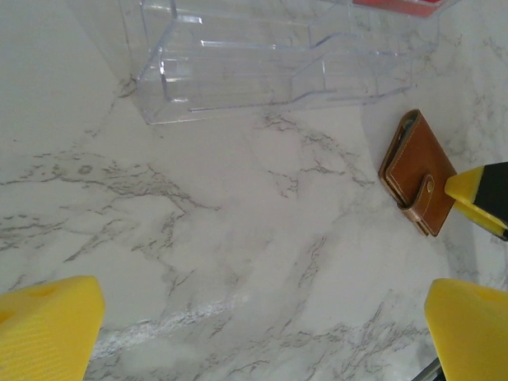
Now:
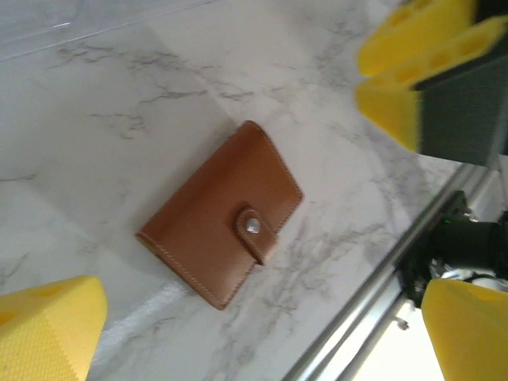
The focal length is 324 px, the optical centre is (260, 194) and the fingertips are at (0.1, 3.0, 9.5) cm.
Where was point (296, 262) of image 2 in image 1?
[366, 342]
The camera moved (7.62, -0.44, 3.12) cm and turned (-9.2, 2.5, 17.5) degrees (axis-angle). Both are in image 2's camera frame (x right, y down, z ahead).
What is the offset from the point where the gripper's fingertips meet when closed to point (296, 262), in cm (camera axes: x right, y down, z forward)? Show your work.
Same point in image 1: (366, 342)
Lens distortion: small
Corrected for the turn = (366, 342) rotated by (9.2, -2.5, -17.5) degrees = (375, 249)
Shift in x = 375 − 296 = 79 px
Pixels from centre = 375 − 260 = 115 px
Depth = (focal length × move right − pixels from centre × move ahead) ÷ shift = (324 × 7.62 − 115 × 3.12) ÷ 79 = (2468.88 − 358.8) ÷ 79 = 2110.08 ÷ 79 = 26.7 cm
Right of the camera = (x − centre x) × depth ÷ focal length = (296 − 260) × 26.7 ÷ 324 = 3.0 cm
Down from the camera = (y − centre y) × depth ÷ focal length = (262 − 194) × 26.7 ÷ 324 = 5.6 cm
From the fingertips = (right, down, depth) − fingertips = (3.0, 5.6, 26.7) − (0.1, 3.0, 9.5) = (2.9, 2.6, 17.2) cm
If I closed now, would that point be between the fingertips? no
